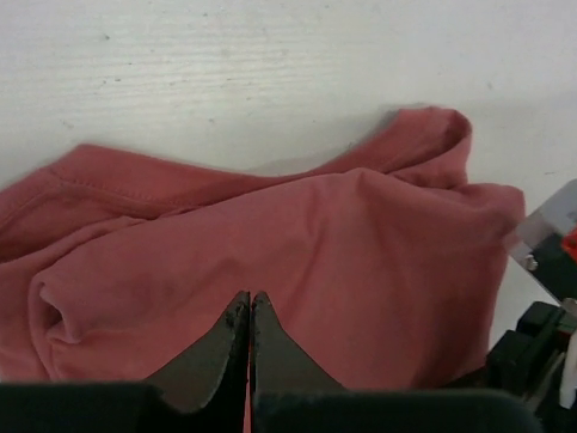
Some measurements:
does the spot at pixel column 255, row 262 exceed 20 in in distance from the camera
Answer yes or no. No.
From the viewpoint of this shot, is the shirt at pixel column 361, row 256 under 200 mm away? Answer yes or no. No.
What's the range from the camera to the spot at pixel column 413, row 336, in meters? 0.272 m.
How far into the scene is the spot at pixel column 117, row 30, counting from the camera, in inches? 7.9 in.
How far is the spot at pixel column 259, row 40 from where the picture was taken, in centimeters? 22.5 cm.
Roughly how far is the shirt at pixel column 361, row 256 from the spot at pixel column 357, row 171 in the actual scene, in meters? 0.045 m.
